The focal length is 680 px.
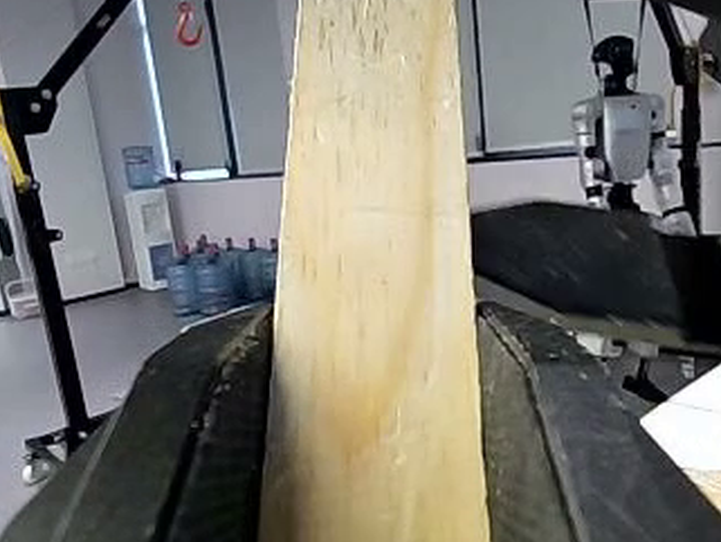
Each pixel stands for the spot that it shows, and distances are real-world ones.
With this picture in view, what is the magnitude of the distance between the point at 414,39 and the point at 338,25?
1.3 centimetres

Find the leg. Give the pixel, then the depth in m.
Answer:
[378,244], 0.094 m

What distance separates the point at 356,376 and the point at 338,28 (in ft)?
0.194

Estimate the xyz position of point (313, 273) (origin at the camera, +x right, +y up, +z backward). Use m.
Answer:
(-0.006, 0.000, -0.092)

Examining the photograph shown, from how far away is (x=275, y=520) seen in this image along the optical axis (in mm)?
79

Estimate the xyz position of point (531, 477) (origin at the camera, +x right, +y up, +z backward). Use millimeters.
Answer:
(17, -21, -67)

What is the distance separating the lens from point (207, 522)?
0.063 meters

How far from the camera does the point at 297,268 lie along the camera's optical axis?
93 mm

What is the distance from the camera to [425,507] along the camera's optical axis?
79mm

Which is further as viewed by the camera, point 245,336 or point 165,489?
point 245,336

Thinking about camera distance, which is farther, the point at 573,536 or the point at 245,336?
the point at 245,336

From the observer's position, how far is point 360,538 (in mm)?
78

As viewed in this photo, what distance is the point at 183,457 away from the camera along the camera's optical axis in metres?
0.063

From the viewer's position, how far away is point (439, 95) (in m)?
0.106

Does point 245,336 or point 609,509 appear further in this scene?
point 245,336

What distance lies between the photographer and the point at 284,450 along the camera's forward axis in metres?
0.082

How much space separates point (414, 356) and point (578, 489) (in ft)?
0.103
